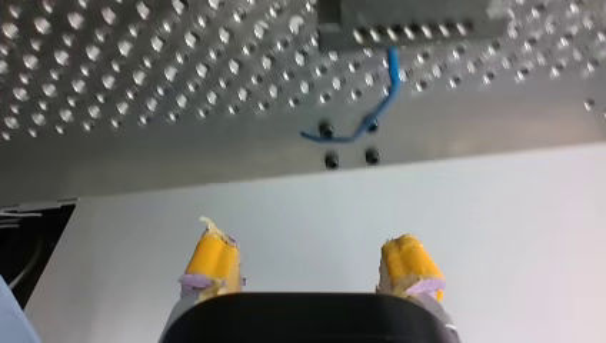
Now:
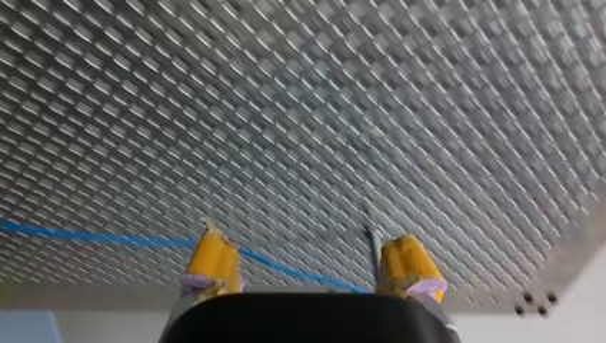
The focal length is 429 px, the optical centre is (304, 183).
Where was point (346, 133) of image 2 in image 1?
out of view
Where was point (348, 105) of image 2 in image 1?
out of view
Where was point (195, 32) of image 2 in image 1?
out of view
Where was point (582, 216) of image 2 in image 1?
out of view
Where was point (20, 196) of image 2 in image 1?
out of view
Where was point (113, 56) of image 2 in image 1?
out of view
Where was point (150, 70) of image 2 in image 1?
out of view
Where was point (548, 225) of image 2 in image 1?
out of view
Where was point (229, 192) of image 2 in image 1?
out of view
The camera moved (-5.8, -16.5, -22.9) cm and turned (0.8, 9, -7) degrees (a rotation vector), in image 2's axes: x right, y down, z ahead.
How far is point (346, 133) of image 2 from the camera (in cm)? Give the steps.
In image 1: out of view, so can't triangulate
Estimated depth ≈ 35.1 cm
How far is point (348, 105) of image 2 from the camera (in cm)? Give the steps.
In image 1: out of view, so can't triangulate
Estimated depth ≈ 33.2 cm
